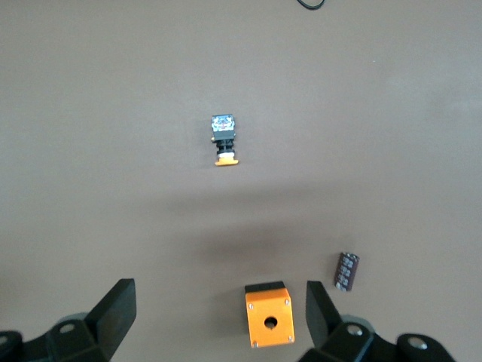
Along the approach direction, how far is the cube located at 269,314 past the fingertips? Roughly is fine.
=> 28 cm
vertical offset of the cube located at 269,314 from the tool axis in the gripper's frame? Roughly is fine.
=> 19 cm down
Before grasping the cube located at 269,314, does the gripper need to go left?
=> no
